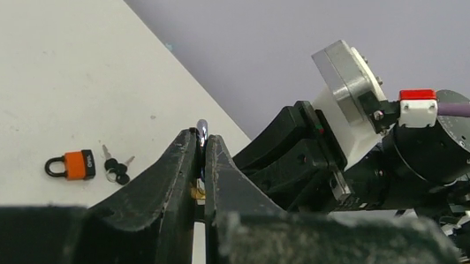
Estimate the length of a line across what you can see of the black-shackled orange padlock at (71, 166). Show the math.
True size ≈ 7.1 cm
Edge pixels: (45, 171), (93, 163)
Size in pixels = √((93 − 45)² + (171 − 163)²) = 49 px
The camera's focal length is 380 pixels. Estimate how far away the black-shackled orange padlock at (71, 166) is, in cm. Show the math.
Depth = focal length × true size / size in pixels = 380 × 7.1 / 49 = 55.1 cm
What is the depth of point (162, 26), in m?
0.943
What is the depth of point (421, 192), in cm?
29.5
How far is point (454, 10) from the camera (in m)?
0.670
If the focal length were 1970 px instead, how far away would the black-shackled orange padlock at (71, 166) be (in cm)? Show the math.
Depth = focal length × true size / size in pixels = 1970 × 7.1 / 49 = 285.4 cm
